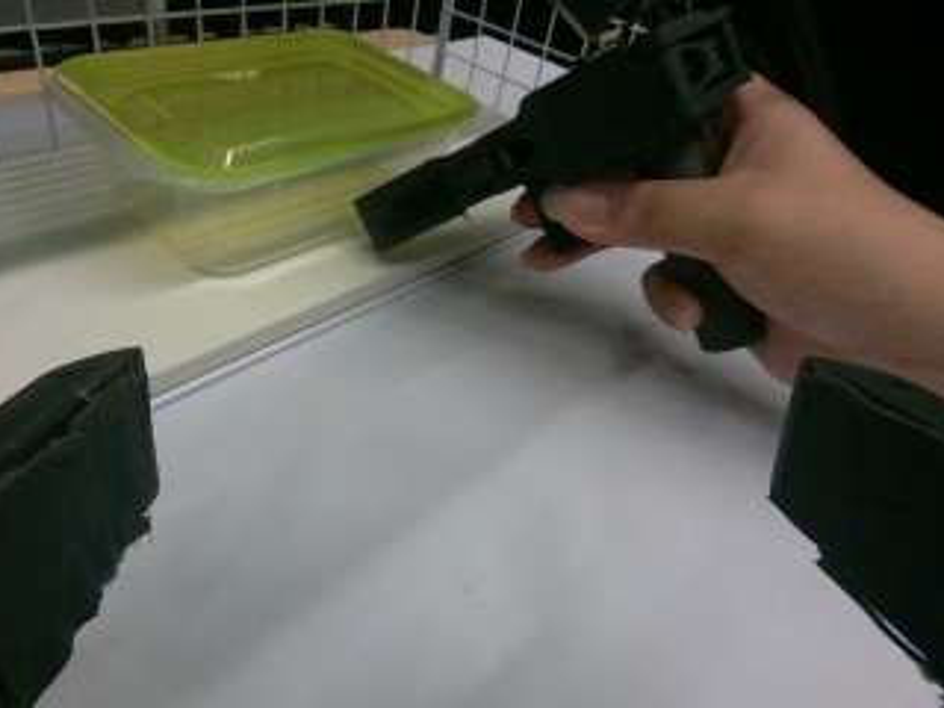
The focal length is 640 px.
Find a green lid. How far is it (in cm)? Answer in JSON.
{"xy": [237, 110], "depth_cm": 31.3}
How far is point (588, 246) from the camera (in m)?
0.241
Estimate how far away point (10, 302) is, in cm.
21.4
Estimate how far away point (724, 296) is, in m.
0.221
